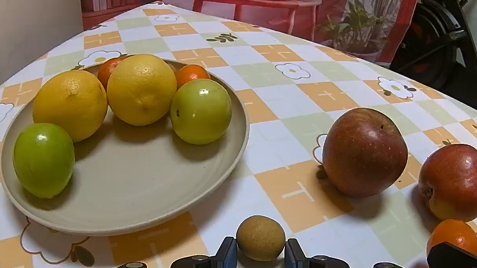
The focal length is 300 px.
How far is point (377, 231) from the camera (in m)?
0.200
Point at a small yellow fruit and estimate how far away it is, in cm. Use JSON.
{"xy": [72, 101], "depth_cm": 16.6}
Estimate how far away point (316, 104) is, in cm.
30.1
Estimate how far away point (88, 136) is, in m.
0.192
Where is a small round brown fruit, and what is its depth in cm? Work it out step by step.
Position in the image: (259, 235)
Opposite edges: (252, 259), (268, 218)
Size in pixels = √((268 - 252)² + (259 - 218)²) = 44 px
Physical size ≈ 2.3 cm
Depth = focal length · physical size / size in pixels = 300 · 2.3 / 44 = 15.7 cm
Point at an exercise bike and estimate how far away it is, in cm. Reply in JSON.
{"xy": [426, 56], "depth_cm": 112.3}
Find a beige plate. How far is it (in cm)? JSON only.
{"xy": [136, 178], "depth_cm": 19.2}
